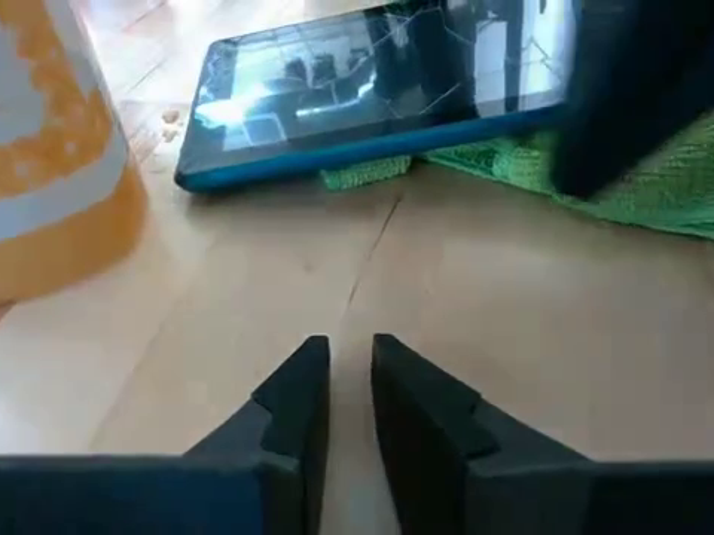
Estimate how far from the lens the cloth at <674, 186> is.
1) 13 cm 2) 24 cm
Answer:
1
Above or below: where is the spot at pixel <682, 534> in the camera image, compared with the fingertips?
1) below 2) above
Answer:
1
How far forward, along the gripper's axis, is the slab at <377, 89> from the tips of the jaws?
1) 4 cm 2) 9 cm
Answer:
2
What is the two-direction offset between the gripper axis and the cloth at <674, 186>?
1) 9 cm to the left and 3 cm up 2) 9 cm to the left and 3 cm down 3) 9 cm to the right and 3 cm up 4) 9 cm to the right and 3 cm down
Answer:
3
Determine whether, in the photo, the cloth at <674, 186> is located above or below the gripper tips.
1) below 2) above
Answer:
2
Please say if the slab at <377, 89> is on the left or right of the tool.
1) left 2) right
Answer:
2
